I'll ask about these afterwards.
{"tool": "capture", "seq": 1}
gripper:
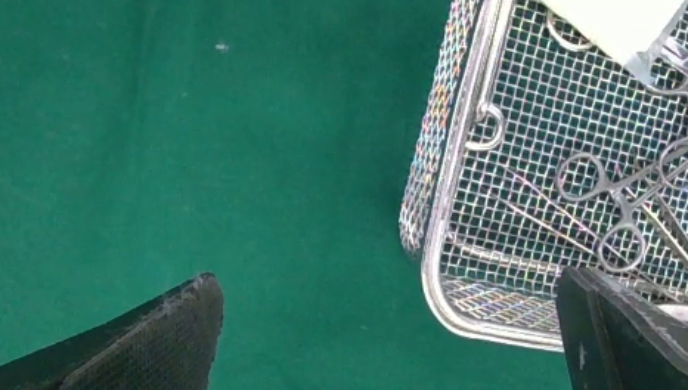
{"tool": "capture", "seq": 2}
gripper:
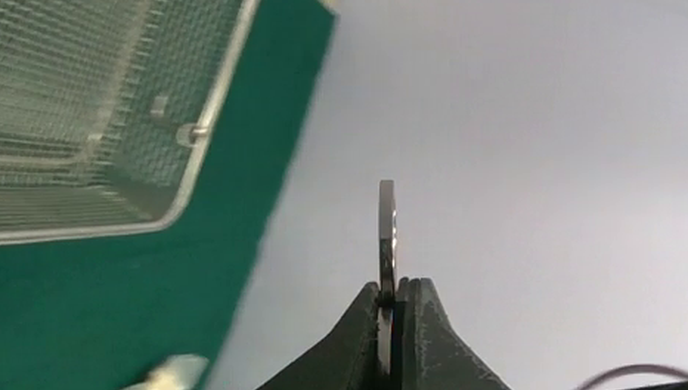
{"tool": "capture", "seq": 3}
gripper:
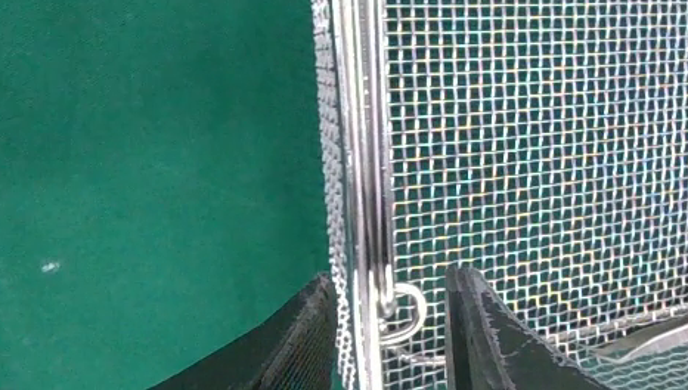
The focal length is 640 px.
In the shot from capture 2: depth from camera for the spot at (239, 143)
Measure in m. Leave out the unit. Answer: 0.692
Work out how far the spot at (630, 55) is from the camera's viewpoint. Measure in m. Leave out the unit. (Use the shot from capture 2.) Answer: 0.801
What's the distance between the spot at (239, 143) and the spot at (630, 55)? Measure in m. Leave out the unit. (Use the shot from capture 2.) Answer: 0.522
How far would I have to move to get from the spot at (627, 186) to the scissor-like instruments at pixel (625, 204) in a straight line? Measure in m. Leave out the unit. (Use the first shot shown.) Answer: 0.009
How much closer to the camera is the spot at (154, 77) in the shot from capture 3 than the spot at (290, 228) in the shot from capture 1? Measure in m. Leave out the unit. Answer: 0.070
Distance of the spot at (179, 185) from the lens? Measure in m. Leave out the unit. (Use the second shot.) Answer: 0.454
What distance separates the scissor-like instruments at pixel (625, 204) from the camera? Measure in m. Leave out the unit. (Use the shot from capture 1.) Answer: 0.287
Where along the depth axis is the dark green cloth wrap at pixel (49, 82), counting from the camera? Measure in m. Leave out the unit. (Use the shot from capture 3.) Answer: 0.200
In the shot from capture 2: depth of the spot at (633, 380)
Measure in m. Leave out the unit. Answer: 0.806
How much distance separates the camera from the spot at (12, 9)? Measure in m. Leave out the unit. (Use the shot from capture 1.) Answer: 0.251
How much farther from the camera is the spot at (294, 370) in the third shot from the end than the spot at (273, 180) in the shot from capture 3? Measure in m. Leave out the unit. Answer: 0.063
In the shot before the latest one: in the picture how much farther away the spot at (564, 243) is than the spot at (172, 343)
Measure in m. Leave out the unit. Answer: 0.110
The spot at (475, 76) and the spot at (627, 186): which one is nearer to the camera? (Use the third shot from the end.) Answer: spot at (475, 76)
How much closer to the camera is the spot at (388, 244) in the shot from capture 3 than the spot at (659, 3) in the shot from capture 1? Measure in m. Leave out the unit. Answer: 0.093
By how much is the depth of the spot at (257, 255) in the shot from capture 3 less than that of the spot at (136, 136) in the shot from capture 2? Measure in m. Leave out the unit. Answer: 0.231
